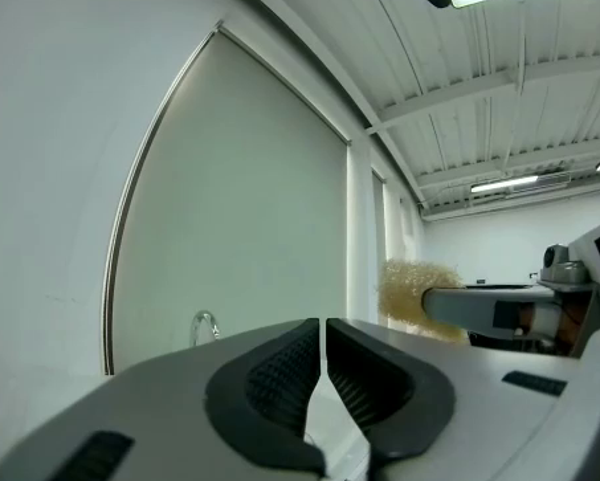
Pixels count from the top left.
distance from pixel <382, 259> to pixel <186, 203>?
A. 1.49 metres
B. 3.09 metres
C. 2.15 metres
C.
Which of pixel <342, 301> and pixel <362, 153> is the camera farther from?
A. pixel <342, 301>
B. pixel <362, 153>
B.
Is pixel <448, 191> farther from the camera than pixel <382, 259>, or is it the other way around?
A. pixel <382, 259>
B. pixel <448, 191>
B.
How far from the camera would you say pixel <405, 172> is?
A. 2.55 metres
B. 1.74 metres
A.
If you stretched a string from pixel <405, 172> straight to pixel <342, 301>, how long would it be?
A. 2.16 metres
B. 9.68 metres
C. 4.57 metres
D. 20.50 metres
A.
How far back from the lens is pixel <297, 212>?
A. 0.37 metres
B. 1.24 metres
C. 0.68 metres
B.
Please report the distance between the lens and pixel <186, 203>.
A. 1.46 metres
B. 0.74 metres
B.
